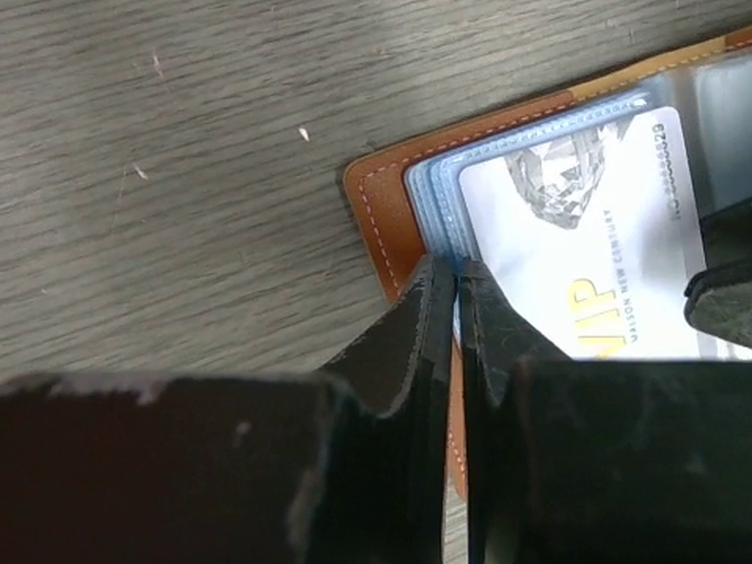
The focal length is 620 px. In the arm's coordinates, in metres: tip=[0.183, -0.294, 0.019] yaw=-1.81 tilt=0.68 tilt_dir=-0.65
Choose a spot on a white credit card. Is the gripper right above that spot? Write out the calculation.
White credit card: at (583, 219)
Going straight down, the gripper lands at: (445, 264)
Gap right in the picture ~ 0.031 m
Gap up in the picture ~ 0.013 m
Picture right, in the arm's axes = (cos(yaw), sin(yaw)) = (cos(-1.81), sin(-1.81)) = (-0.237, -0.972)
Picture up, in the arm's axes = (-sin(yaw), cos(yaw)) = (0.972, -0.237)
Move = gap right * picture right + gap up * picture up = 0.031 * (-0.237, -0.972) + 0.013 * (0.972, -0.237) = (0.005, -0.033) m
Goal = tip + move = (0.183, -0.294) + (0.005, -0.033) = (0.188, -0.327) m
Distance to move = sqrt(0.005**2 + (-0.033)**2) = 0.033 m
Lined up (within 0.02 m)? 0.033 >= 0.02, so no
